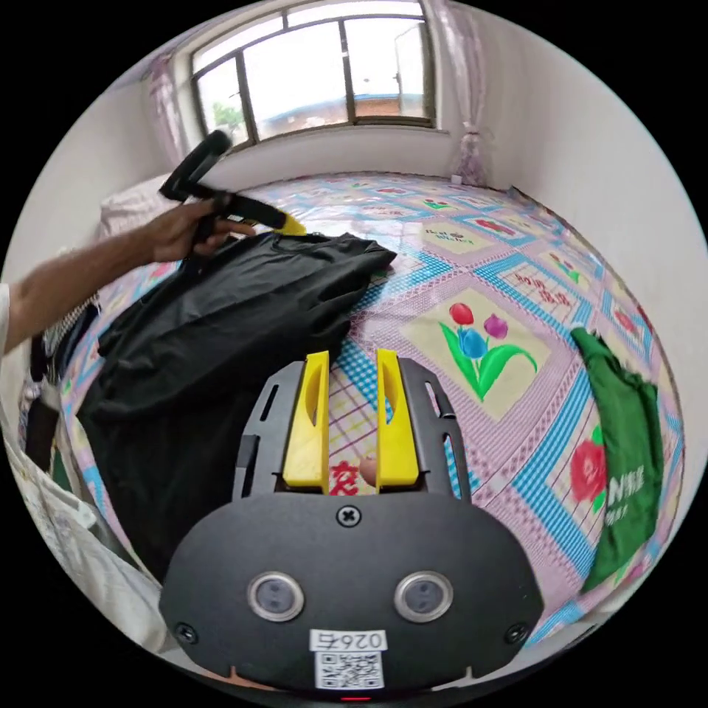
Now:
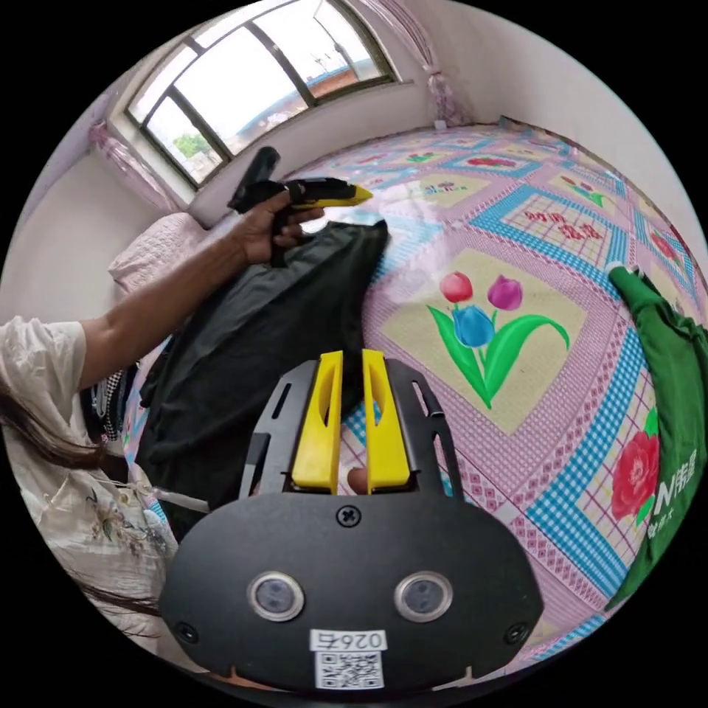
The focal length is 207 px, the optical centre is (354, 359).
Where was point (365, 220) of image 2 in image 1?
[383, 242]
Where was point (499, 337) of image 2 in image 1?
[490, 354]
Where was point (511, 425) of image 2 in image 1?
[498, 414]
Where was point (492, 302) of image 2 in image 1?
[486, 330]
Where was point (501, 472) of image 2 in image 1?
[493, 448]
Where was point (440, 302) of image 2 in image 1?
[449, 321]
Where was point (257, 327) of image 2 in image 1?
[272, 300]
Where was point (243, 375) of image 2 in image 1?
[249, 340]
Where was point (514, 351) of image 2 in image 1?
[499, 366]
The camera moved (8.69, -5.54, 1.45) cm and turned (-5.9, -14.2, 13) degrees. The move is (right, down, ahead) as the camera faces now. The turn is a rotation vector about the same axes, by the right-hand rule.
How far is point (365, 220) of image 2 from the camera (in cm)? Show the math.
In image 1: (383, 242)
Lens distortion: too large to triangulate
Depth by eye: about 38.9 cm
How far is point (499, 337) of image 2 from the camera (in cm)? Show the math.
In image 1: (490, 354)
Lens distortion: too large to triangulate
Depth by eye: about 18.1 cm
